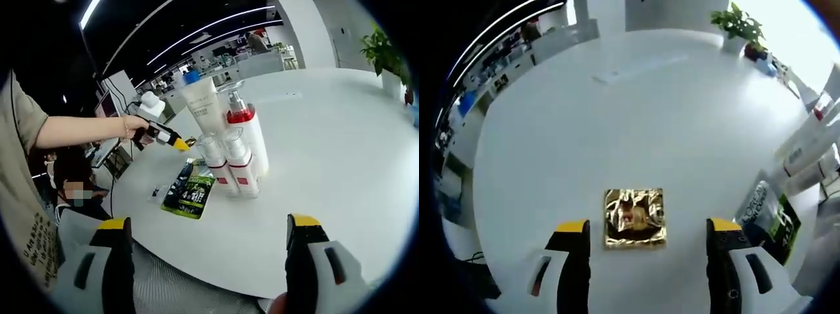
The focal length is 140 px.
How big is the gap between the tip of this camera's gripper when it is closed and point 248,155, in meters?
0.079

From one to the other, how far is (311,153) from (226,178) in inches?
7.05

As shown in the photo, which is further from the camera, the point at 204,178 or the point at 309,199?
the point at 204,178

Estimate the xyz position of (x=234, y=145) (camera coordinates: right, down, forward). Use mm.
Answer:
(29, -12, 156)

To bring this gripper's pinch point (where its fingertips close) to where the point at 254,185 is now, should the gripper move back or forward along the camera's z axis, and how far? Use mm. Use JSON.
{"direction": "forward", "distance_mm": 62}

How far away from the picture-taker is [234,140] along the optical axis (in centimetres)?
15.3

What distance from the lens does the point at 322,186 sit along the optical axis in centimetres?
16.0

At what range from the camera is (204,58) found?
161.87 inches

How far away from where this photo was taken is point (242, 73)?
1.047 meters

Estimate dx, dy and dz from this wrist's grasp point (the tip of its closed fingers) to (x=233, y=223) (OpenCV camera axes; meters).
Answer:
(0.027, 0.048, 0.065)

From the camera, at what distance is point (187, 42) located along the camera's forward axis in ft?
11.816

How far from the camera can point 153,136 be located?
0.367 metres

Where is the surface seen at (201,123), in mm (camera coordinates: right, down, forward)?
(-13, -51, 214)

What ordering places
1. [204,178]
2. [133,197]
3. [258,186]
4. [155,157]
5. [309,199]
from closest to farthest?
[309,199], [258,186], [204,178], [133,197], [155,157]

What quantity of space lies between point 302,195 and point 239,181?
106 millimetres

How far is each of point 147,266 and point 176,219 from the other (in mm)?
119

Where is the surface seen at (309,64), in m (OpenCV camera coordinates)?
(1.690, -1.544, 1.446)

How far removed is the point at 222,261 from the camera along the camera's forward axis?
149 mm

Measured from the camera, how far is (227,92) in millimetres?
166

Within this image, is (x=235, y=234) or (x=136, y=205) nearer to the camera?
(x=235, y=234)

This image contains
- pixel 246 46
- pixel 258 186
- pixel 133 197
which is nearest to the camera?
pixel 258 186

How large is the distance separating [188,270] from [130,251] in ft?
0.471

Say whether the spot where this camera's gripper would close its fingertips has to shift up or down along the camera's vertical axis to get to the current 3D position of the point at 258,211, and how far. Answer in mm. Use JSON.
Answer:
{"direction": "down", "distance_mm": 29}

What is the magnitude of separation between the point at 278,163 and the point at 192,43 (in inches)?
213.31

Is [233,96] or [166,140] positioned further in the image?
[166,140]

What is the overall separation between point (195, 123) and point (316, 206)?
54.6 centimetres

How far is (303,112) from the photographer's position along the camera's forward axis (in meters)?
0.319
